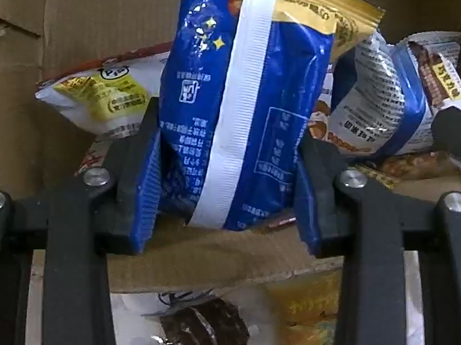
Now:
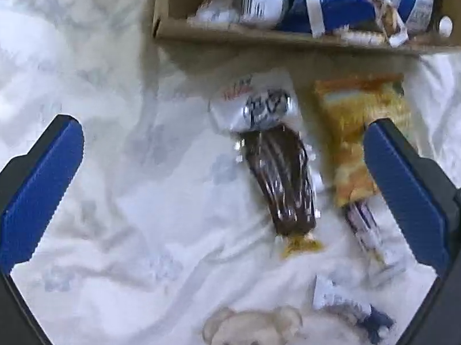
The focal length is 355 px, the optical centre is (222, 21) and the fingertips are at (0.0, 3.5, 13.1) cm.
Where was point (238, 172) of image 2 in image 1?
out of view
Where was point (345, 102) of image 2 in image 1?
[299, 286]
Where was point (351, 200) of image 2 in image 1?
out of view
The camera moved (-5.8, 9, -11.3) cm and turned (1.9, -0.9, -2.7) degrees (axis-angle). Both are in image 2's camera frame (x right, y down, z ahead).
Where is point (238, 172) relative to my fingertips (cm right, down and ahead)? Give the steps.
Match in image 1: out of view, so can't triangulate
Depth ≈ 24.5 cm
Right of the camera ≈ 1.2 cm
Down from the camera ≈ 11.1 cm
Offset = (right, down, depth) − fingertips = (1.2, 11.1, 24.5) − (0.0, 3.5, 13.1) = (1.2, 7.6, 11.4) cm
Between the fingers? no
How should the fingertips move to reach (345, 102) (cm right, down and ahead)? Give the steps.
Match in image 1: (299, 286)
Lens distortion: too large to triangulate
Depth ≈ 26.1 cm
Right of the camera ≈ 9.6 cm
Down from the camera ≈ 6.4 cm
Offset = (right, down, depth) − fingertips = (9.6, 6.4, 26.1) − (0.0, 3.5, 13.1) = (9.6, 2.9, 13.0) cm
Between the fingers? no
